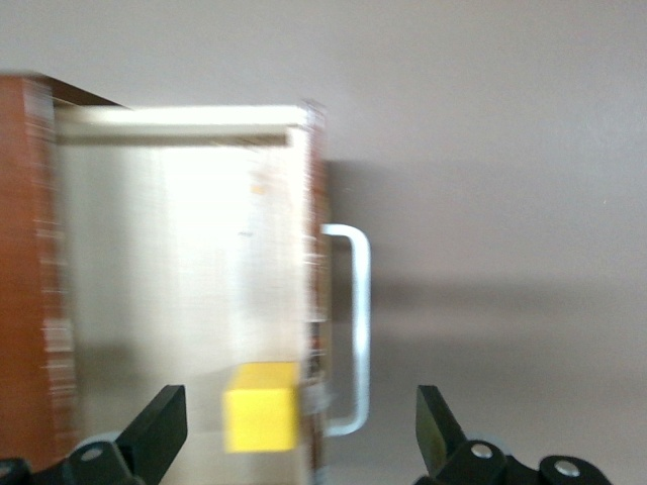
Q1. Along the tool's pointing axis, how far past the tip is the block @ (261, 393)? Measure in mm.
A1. 116 millimeters.

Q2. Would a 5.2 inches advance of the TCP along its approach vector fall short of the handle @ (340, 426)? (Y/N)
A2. Y.

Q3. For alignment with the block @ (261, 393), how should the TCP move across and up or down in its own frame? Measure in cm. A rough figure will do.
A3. Left 4 centimeters, then down 6 centimeters.

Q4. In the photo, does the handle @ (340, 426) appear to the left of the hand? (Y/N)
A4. N.

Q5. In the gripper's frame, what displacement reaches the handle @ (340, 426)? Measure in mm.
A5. Right 26 millimeters, then down 172 millimeters, then forward 276 millimeters.

